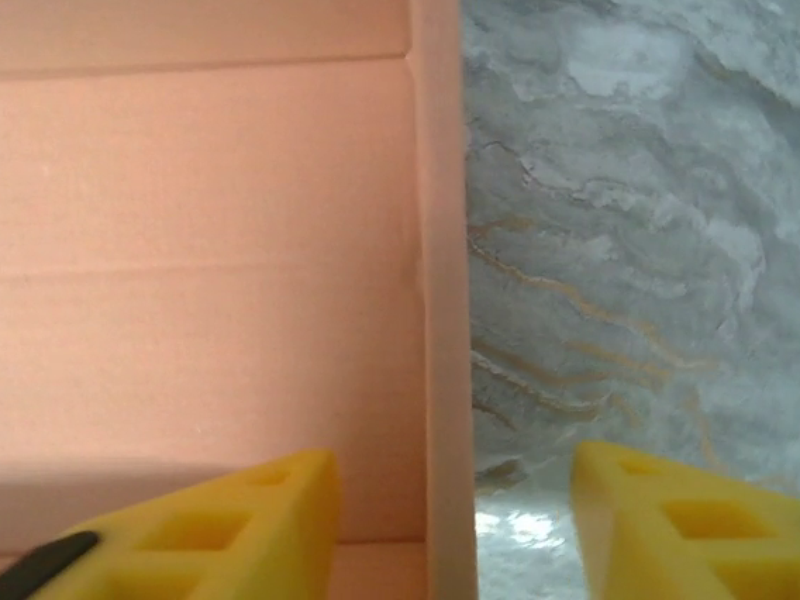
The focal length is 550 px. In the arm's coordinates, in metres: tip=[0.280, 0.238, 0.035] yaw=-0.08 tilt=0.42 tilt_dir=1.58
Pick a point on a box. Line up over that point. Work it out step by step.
Box: at (231, 282)
Going straight down, the gripper lands at: (454, 470)
Offset right in the picture ≈ -0.046 m
Offset up in the picture ≈ 0.032 m
Picture right, in the arm's axes = (cos(yaw), sin(yaw)) = (cos(-0.08), sin(-0.08)) = (0.997, -0.080)
Picture up, in the arm's axes = (-sin(yaw), cos(yaw)) = (0.080, 0.997)
Move = offset right × picture right + offset up × picture up = -0.046 × (0.997, -0.080) + 0.032 × (0.080, 0.997) = (-0.043, 0.036) m
Goal = tip + move = (0.280, 0.238) + (-0.043, 0.036) = (0.237, 0.274) m
Distance to move = √((-0.043)² + 0.036²) = 0.056 m
Lined up already (within 0.02 m)? 0.056 ≥ 0.02, so no
